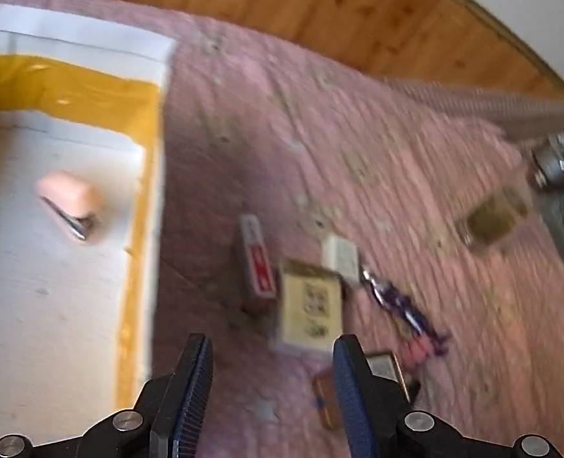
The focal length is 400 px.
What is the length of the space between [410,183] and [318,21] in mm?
297

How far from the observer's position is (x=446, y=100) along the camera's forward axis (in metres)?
0.716

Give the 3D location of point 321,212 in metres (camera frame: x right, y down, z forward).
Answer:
(0.040, -0.017, 0.405)

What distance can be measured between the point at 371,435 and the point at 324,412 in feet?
0.732

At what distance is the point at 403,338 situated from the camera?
1.175 ft

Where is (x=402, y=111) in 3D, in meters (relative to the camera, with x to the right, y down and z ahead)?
(0.208, -0.203, 0.646)

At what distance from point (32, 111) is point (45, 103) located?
0.017 meters

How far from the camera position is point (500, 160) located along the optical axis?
0.744 meters

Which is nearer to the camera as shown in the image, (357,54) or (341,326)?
(341,326)

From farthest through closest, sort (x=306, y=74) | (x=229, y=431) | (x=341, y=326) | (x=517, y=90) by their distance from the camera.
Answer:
(x=517, y=90)
(x=306, y=74)
(x=341, y=326)
(x=229, y=431)

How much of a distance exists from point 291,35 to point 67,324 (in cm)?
54.2

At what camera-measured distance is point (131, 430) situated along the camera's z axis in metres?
0.072

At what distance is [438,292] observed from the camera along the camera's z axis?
0.416 m

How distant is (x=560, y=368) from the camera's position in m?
0.457

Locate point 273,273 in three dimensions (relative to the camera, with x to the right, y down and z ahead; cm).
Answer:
(-0.7, 3.7, 33.3)

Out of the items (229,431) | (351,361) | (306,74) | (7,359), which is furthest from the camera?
(306,74)

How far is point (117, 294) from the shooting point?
0.260m

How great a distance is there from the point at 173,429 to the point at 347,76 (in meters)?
0.633

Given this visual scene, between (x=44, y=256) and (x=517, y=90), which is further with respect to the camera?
(x=517, y=90)

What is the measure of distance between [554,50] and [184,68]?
2.390ft

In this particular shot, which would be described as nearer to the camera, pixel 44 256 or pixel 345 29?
pixel 44 256

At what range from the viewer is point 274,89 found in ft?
1.630

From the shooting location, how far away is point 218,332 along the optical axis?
0.281 metres
